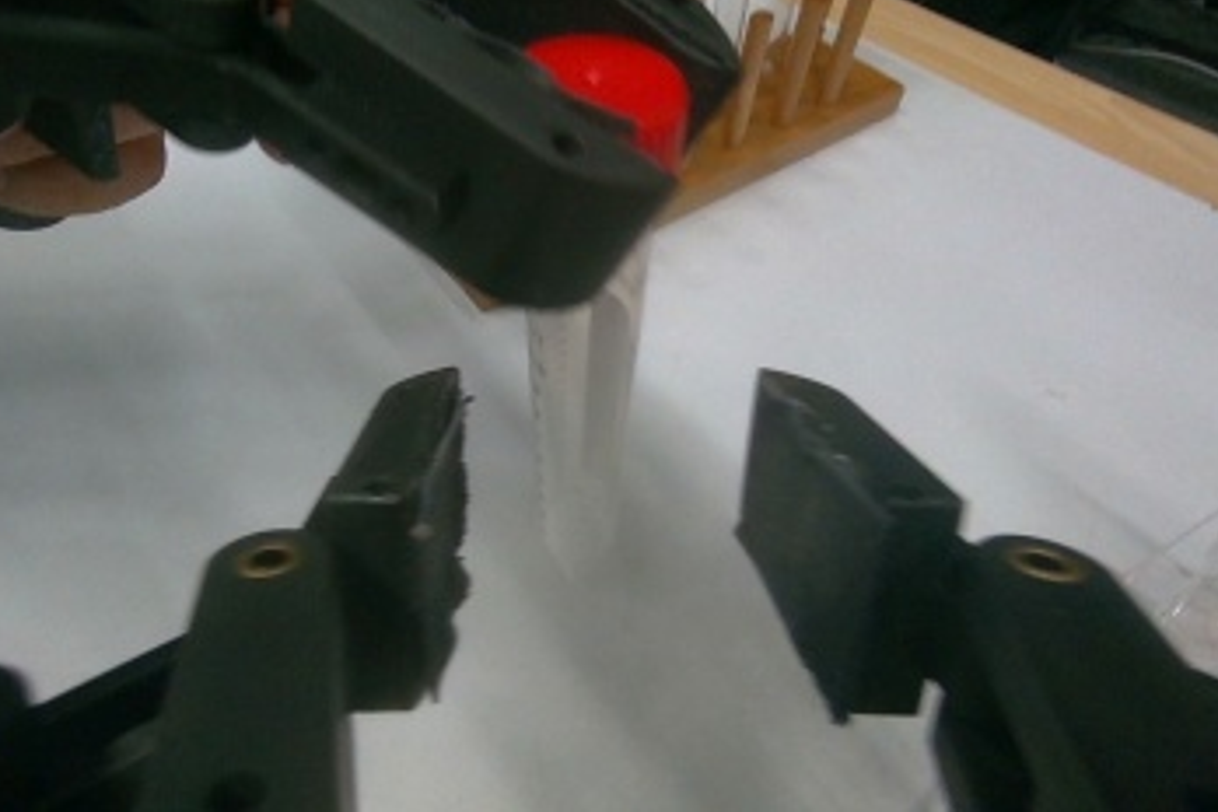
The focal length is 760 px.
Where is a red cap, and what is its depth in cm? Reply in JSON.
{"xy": [610, 68], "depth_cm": 8.4}
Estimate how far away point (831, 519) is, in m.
0.080
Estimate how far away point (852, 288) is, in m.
0.299
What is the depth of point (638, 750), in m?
0.196
